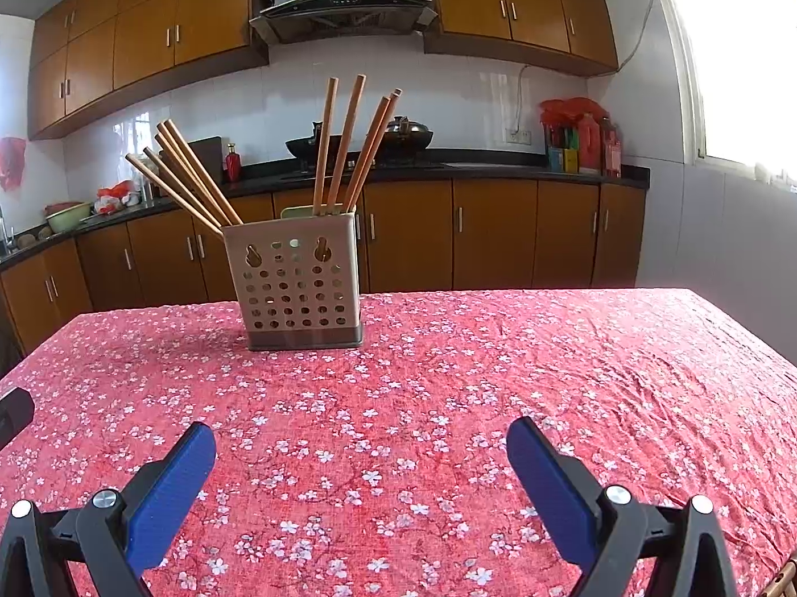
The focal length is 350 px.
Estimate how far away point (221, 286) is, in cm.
152.3
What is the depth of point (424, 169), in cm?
139.3
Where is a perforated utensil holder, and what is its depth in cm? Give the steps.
Pixel: (294, 272)
Edge pixels: (235, 288), (358, 279)
Size in pixels = sqrt((358 - 235)**2 + (288 - 279)**2) = 123 px
True size ~ 12.9 cm
Depth = focal length * true size / size in pixels = 350 * 12.9 / 123 = 36.7 cm
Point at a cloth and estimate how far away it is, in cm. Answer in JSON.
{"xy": [363, 539], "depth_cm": 17.6}
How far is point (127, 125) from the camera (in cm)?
162.5
